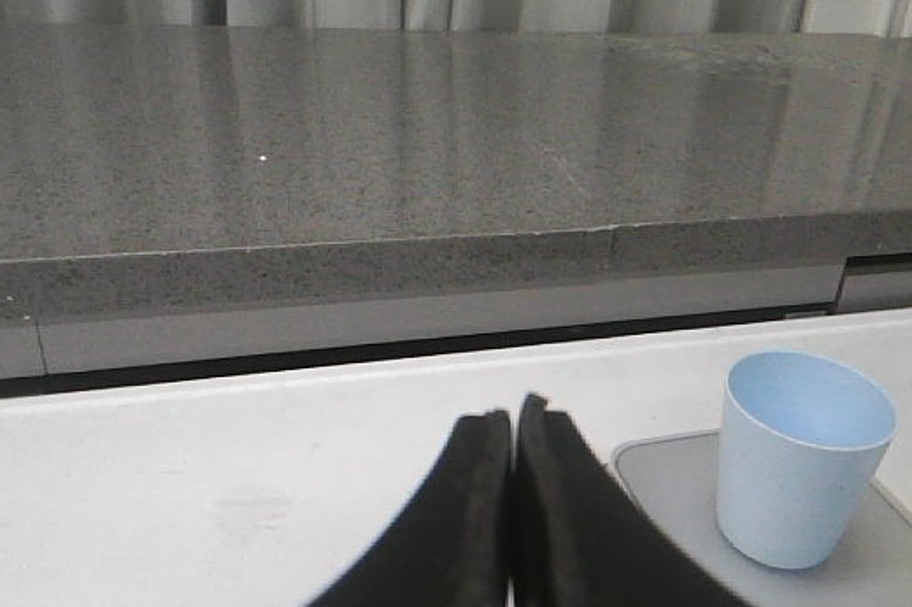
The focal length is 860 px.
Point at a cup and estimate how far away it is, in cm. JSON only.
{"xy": [809, 427], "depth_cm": 41.2}
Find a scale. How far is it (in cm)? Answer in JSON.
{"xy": [890, 602], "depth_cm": 39.2}
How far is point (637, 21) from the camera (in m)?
1.244
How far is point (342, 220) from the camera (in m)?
0.570
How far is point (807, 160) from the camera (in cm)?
75.1
